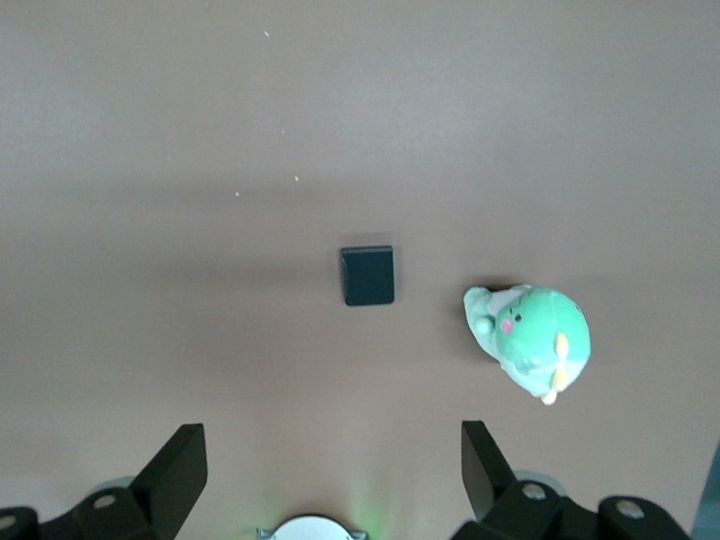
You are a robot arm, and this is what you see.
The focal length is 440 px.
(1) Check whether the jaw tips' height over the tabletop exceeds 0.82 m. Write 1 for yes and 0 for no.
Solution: 0
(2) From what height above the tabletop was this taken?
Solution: 0.598 m
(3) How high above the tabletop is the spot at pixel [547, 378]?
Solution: 0.175 m
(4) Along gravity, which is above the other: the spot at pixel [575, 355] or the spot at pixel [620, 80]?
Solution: The spot at pixel [575, 355]
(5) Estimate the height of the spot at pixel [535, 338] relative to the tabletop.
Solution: 0.170 m
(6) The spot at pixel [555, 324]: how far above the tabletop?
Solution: 0.171 m
